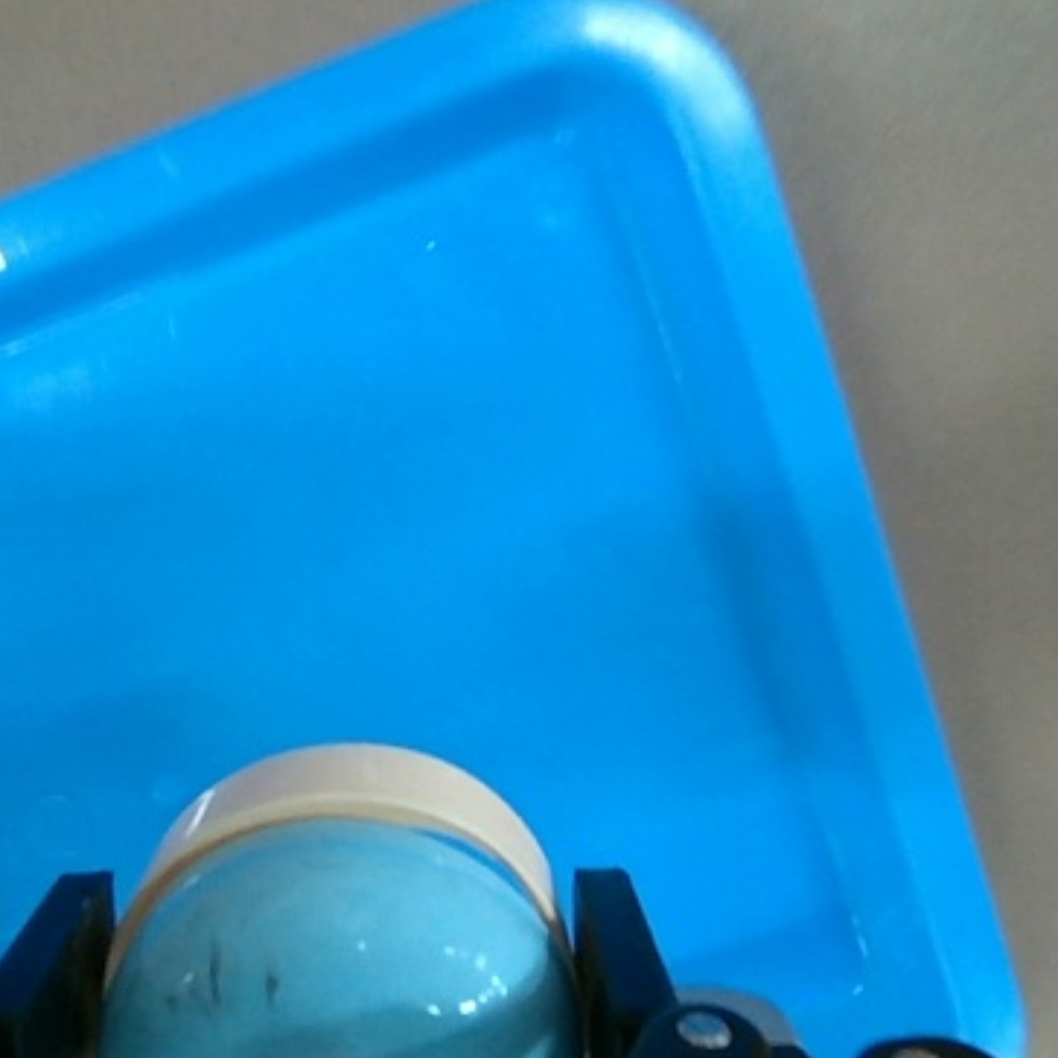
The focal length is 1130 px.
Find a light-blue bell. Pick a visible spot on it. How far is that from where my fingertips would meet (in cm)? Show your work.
Where the fingertips would meet: at (340, 916), depth ≈ 16.4 cm
Light-blue bell: at (339, 998), depth ≈ 12.0 cm
Forward = object depth − fingertip depth = 12.0 − 16.4 = -4.4 cm
Right of the fingertips ≈ 0.3 cm
Down from the fingertips ≈ -0.7 cm
Straight-line distance = √(forward² + right² + down²) = √((-4.4)² + 0.3² + (-0.7)²) = 4.5 cm
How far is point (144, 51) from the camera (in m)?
0.23
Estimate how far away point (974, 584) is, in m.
0.25
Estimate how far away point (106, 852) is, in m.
0.28
